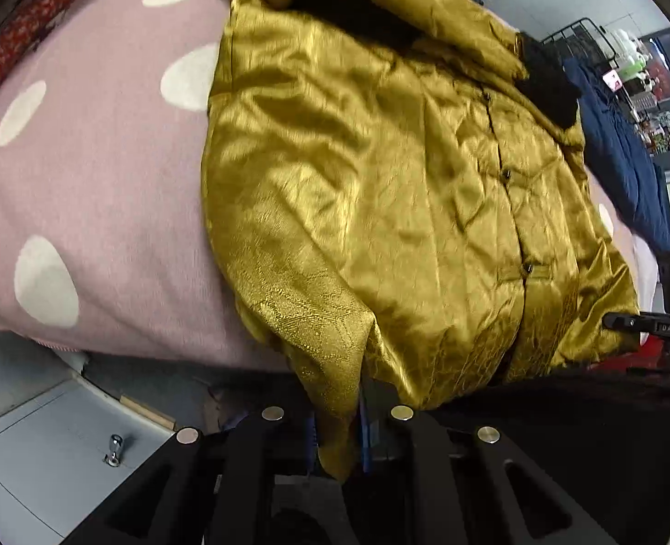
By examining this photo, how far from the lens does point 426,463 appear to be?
5.2 cm

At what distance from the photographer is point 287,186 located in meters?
0.126

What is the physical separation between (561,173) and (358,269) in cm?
23.4

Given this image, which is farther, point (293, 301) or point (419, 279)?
point (419, 279)

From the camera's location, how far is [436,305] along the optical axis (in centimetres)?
14.8

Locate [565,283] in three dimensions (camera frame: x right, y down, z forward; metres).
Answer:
(0.190, 0.007, 0.174)

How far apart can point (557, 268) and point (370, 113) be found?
0.608ft

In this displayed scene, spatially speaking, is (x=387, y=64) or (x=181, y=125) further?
(x=387, y=64)

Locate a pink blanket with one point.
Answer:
(109, 197)

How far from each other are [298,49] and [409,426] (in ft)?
0.649

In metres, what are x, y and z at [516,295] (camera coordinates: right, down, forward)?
(0.126, 0.015, 0.166)

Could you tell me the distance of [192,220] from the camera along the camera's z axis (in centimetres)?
12.5

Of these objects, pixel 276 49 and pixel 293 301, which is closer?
pixel 293 301

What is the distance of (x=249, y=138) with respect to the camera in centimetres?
12.4

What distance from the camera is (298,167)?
0.433 feet

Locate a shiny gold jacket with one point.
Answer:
[385, 184]

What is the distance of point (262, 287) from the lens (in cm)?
10.4

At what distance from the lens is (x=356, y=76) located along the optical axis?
15.5cm

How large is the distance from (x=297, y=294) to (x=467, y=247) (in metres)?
0.121
